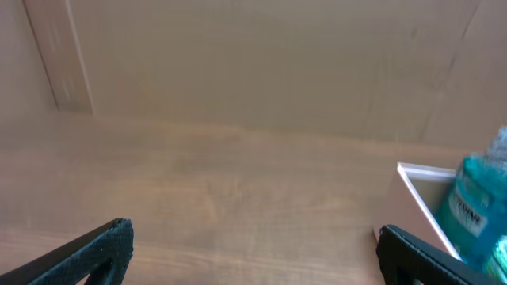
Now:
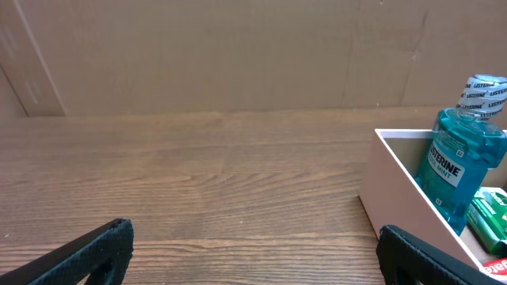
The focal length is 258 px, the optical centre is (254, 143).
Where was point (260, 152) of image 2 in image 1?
[276, 173]
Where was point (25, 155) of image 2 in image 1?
[52, 147]
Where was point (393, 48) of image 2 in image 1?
[418, 87]
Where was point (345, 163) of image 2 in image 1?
[361, 195]
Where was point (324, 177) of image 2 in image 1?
[338, 207]
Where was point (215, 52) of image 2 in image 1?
[243, 71]
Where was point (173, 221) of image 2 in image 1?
[187, 232]
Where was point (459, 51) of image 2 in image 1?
[485, 97]
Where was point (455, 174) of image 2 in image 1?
[478, 224]
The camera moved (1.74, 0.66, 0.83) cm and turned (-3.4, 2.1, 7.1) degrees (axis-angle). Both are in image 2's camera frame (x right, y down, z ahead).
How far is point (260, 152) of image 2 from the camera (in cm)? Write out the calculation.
In image 1: (276, 173)
Lens distortion: small
Without the rotation = (276, 173) rotated by (3.4, -2.1, -7.1) degrees = (269, 155)
Parallax in x = 269 - 260 = 9 px, too small to triangulate
Depth: about 45.5 cm
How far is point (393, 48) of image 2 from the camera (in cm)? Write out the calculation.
In image 1: (418, 87)
Lens distortion: small
Without the rotation = (418, 87) rotated by (3.4, -2.1, -7.1) degrees = (399, 53)
Parallax in x = 399 - 393 = 6 px, too small to triangulate
Depth: about 55.2 cm
